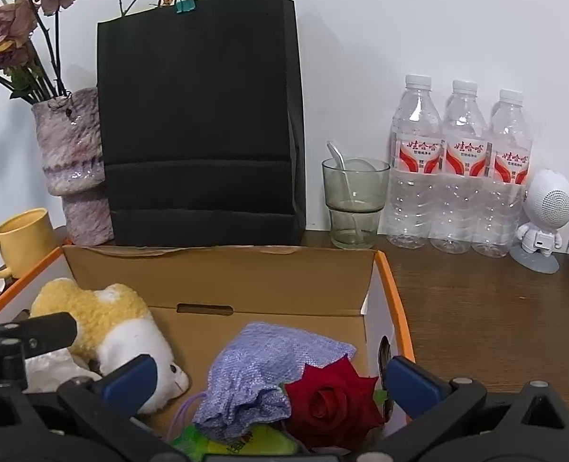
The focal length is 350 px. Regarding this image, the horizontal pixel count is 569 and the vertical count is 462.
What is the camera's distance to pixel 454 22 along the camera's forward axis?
36.3 cm

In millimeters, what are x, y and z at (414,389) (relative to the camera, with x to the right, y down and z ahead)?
(44, 51, 103)

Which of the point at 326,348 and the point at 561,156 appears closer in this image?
the point at 326,348

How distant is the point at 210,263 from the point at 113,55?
299 millimetres

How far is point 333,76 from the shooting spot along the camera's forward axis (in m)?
0.44

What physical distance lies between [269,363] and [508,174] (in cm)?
36.9

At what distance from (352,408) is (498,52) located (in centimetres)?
46.3

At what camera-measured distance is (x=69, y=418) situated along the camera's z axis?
6.5cm

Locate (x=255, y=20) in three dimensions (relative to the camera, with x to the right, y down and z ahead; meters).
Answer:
(-0.028, -0.221, 0.321)

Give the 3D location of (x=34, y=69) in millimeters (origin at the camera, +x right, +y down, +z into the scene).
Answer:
(-333, -234, 356)

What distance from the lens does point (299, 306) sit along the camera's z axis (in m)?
0.32

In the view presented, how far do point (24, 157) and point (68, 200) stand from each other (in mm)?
278

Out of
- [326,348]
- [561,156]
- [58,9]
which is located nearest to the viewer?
[326,348]

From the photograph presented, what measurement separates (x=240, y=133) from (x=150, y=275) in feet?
0.58

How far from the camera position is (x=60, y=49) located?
472mm

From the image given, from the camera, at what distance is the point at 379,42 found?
15.82 inches

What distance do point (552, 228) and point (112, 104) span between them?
59.9 centimetres

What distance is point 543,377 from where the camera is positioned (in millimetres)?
228

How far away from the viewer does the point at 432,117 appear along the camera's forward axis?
1.276 feet

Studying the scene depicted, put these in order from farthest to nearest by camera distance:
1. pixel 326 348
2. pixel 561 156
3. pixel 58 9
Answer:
pixel 561 156 → pixel 58 9 → pixel 326 348

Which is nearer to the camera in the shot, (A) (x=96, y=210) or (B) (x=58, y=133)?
(B) (x=58, y=133)

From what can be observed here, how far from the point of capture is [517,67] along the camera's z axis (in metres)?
0.36

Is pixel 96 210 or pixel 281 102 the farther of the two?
pixel 96 210
